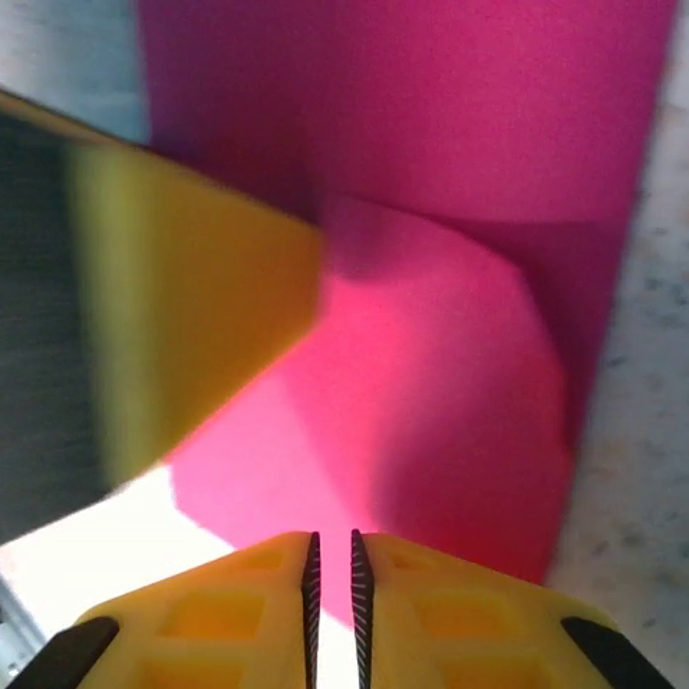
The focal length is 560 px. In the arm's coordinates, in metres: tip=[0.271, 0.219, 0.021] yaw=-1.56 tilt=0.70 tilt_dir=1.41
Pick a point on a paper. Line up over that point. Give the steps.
Paper: pixel (470, 142)
Spot straight below the gripper: (386, 516)
Error right in the picture ~ 0.013 m
Error up in the picture ~ 0.065 m
Picture right, in the arm's axes = (cos(yaw), sin(yaw)) = (cos(-1.56), sin(-1.56)) = (0.011, -1.000)
Picture up, in the arm's axes = (-sin(yaw), cos(yaw)) = (1.000, 0.011)
Move = error right * picture right + error up * picture up = 0.013 * (0.011, -1.000) + 0.065 * (1.000, 0.011) = (0.065, -0.012) m
Goal = tip + move = (0.271, 0.219) + (0.065, -0.012) = (0.336, 0.207) m
Length of the move = sqrt(0.065**2 + (-0.012)**2) = 0.066 m
Lined up before moving (within 0.02 m)? 0.066 >= 0.02, so no
